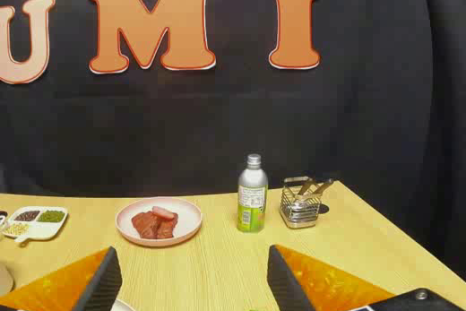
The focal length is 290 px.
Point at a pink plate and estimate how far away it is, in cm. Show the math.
Position in the image: (189, 222)
Endpoints: (116, 222), (201, 222)
Span in the image = 201 - 116 = 85 px
Physical span ~ 20.3 cm
Depth = focal length * physical span / span in the image = 290 * 20.3 / 85 = 69.3 cm
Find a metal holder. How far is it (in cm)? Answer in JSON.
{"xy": [301, 203], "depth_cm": 60.3}
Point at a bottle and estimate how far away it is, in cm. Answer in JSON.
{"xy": [252, 194], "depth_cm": 58.4}
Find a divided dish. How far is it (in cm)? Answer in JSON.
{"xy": [34, 222], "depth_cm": 61.5}
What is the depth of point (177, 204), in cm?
73.4
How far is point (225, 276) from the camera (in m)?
0.48
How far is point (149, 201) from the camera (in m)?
0.74
